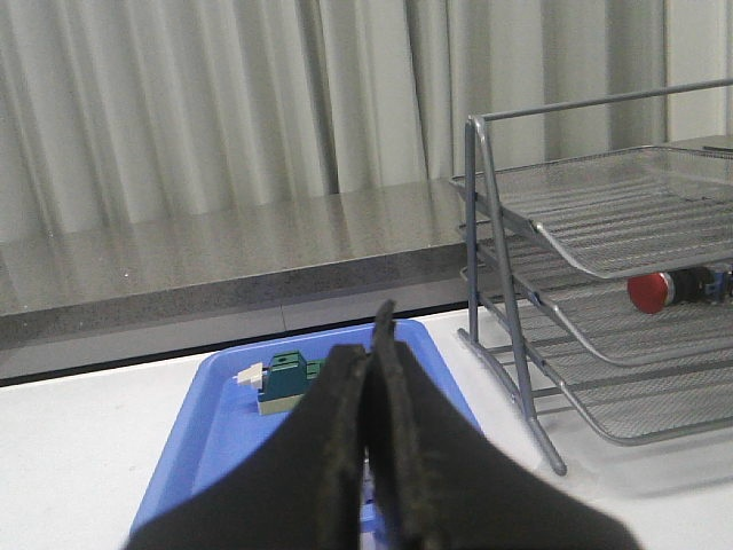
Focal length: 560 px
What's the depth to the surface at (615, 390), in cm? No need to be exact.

approx. 51 centimeters

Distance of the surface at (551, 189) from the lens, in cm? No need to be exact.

approx. 66 centimeters

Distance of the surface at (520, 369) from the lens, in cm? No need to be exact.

approx. 48 centimeters

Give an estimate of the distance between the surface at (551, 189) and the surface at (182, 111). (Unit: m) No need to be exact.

approx. 0.77 meters

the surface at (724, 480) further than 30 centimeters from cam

yep

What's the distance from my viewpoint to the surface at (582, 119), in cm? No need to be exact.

approx. 129 centimeters

